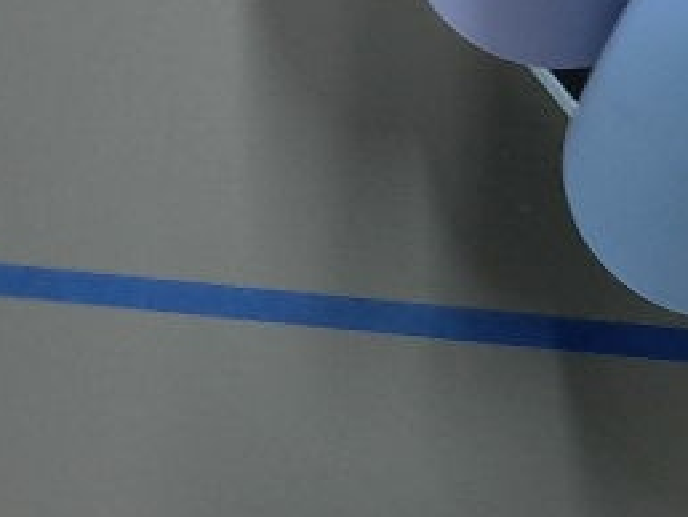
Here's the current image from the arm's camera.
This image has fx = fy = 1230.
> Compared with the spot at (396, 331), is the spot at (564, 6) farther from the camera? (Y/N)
N.
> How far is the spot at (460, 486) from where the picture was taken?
Approx. 34.9cm.
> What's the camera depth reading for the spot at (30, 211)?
Approx. 39.0cm.
